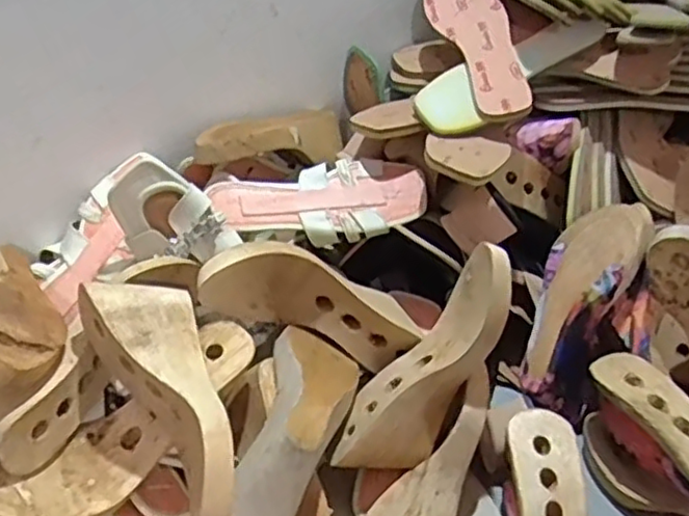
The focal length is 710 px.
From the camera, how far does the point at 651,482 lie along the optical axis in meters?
0.636

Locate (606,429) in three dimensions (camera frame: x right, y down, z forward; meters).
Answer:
(0.246, 0.161, 0.666)

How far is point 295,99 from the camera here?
83.3 cm

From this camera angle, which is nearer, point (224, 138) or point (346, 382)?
point (346, 382)

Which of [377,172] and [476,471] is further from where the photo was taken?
[377,172]

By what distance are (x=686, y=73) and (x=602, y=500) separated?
0.487 metres

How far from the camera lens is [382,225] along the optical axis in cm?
72.8

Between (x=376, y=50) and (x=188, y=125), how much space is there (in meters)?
0.265

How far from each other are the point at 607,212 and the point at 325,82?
35.9 centimetres

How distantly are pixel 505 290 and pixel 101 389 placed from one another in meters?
0.362

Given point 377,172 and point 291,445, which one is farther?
point 377,172

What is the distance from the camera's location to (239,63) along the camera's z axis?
77.3 cm

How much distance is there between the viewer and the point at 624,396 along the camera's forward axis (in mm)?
631

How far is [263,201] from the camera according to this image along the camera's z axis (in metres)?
0.732

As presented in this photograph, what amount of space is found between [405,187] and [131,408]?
0.351 meters

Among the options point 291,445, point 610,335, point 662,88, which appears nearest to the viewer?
point 291,445

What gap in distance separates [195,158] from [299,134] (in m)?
0.117

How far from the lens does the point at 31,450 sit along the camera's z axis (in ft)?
1.829

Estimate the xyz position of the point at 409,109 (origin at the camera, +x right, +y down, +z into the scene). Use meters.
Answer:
(0.070, -0.160, 0.758)

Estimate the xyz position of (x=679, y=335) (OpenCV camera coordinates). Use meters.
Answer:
(0.343, 0.080, 0.723)

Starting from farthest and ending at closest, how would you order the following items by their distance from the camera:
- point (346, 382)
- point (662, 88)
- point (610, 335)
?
point (662, 88), point (610, 335), point (346, 382)

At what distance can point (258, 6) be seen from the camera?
0.756 metres

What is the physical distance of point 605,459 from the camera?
0.667m
